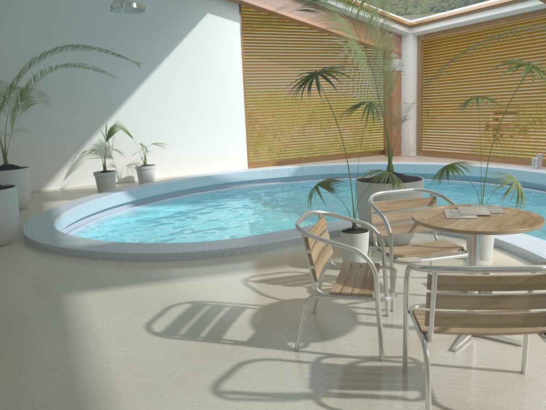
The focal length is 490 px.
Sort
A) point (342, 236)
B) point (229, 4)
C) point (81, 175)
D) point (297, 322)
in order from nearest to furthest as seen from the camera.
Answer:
1. point (297, 322)
2. point (342, 236)
3. point (81, 175)
4. point (229, 4)

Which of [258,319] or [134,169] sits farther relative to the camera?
[134,169]

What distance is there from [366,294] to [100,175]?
7.41 metres

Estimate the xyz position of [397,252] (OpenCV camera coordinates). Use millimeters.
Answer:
(860, 328, 3401)

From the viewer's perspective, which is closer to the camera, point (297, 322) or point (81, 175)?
point (297, 322)

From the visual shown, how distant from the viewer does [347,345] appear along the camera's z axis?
288 centimetres

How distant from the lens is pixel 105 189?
29.9 ft

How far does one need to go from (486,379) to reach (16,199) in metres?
5.13

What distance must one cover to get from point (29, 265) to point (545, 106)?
9.58 m

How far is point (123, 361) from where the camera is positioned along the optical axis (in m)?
2.82

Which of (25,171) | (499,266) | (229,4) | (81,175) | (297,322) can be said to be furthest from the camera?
(229,4)

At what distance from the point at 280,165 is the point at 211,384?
9721 mm

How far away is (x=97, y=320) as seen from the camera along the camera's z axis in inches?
134

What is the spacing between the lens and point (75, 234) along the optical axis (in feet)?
23.2

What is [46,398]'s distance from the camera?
2483mm

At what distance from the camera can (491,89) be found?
10.8 meters

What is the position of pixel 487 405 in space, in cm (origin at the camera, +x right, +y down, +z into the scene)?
(98, 92, 225)

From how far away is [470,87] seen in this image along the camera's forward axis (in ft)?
37.3

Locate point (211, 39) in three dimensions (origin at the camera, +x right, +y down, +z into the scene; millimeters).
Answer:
(-1333, -3587, 10654)

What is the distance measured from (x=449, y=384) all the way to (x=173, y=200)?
755 cm

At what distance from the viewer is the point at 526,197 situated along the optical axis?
817 cm

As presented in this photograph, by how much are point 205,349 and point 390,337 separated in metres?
1.10

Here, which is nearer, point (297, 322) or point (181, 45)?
point (297, 322)
